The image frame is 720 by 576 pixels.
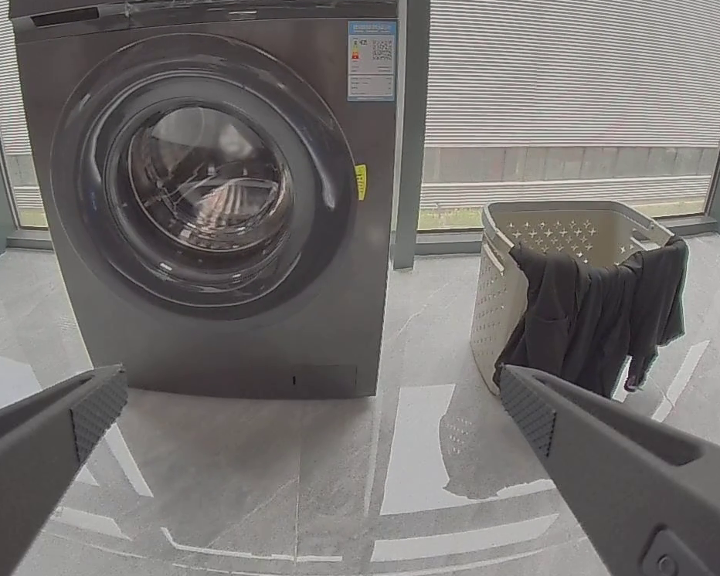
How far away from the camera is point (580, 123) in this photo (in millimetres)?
1222

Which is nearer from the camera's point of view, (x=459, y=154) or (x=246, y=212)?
(x=246, y=212)

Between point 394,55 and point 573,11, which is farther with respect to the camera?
point 573,11

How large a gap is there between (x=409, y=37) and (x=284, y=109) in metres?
0.619

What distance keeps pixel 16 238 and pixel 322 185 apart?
1.382 metres

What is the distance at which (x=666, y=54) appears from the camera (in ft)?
3.646

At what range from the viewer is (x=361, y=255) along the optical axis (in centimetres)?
63.9

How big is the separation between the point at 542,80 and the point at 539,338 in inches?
35.61

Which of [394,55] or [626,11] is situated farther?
[626,11]

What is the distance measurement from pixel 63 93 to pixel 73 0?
140 millimetres

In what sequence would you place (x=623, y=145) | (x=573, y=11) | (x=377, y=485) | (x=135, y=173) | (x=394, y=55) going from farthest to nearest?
(x=623, y=145)
(x=573, y=11)
(x=377, y=485)
(x=135, y=173)
(x=394, y=55)

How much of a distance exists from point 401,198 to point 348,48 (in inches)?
27.47

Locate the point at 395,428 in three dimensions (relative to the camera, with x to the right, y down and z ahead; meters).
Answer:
(0.070, 0.273, 0.798)

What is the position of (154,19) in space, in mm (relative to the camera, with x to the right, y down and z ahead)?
(-267, -339, 397)

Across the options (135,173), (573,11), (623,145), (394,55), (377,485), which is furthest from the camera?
(623,145)

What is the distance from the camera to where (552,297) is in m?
0.638

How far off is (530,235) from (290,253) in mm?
579

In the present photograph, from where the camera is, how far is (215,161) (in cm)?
57.7

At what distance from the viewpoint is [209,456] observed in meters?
0.709

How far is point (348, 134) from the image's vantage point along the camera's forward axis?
0.524 metres

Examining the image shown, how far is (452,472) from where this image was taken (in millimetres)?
719

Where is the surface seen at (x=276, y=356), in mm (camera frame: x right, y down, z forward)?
(-150, 129, 743)

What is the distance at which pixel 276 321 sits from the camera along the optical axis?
0.675 metres
